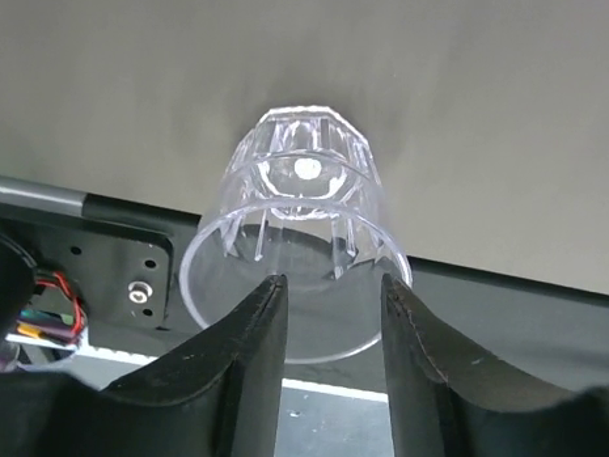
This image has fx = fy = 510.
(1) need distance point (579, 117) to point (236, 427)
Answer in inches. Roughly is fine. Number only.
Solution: 9
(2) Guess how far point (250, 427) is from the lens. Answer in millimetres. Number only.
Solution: 85
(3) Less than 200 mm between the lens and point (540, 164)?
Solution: no
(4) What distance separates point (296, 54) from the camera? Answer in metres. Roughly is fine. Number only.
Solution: 0.22
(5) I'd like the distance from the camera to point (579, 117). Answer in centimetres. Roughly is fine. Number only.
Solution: 23
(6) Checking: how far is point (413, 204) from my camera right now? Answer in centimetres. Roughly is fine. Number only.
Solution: 27
